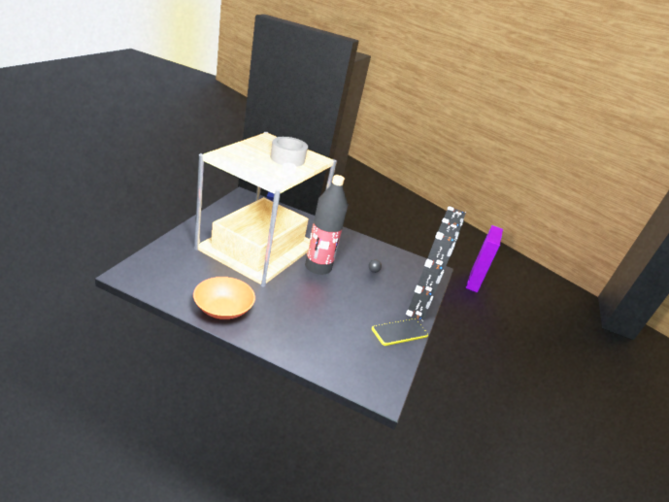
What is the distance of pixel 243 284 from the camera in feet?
4.302

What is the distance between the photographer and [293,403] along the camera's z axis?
7.158 feet

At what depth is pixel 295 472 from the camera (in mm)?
1902

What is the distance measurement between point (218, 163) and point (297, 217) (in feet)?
1.208

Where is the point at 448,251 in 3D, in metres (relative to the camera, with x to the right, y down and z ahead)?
(0.299, 0.000, 1.282)

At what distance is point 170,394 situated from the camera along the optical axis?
6.815 ft

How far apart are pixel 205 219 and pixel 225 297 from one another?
419mm

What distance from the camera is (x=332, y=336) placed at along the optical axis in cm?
127.5

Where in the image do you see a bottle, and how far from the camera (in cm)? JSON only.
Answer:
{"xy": [326, 228], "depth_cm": 140.8}

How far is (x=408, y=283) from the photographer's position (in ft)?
5.116

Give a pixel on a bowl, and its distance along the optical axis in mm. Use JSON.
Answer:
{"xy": [223, 297], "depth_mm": 1306}

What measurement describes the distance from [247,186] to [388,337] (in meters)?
1.793

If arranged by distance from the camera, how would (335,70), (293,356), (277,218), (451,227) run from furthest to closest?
(335,70) → (277,218) → (451,227) → (293,356)

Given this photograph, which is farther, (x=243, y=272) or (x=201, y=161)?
(x=243, y=272)

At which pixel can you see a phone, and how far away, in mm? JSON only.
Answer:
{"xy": [399, 332], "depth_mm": 1333}

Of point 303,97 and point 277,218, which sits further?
point 303,97

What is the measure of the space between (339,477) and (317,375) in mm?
993

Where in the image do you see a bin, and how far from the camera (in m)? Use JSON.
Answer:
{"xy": [257, 231], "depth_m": 1.601}

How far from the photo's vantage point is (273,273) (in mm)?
1430

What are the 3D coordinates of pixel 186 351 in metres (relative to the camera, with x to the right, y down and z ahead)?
(-0.718, 0.491, 2.300)

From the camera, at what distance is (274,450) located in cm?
196.3
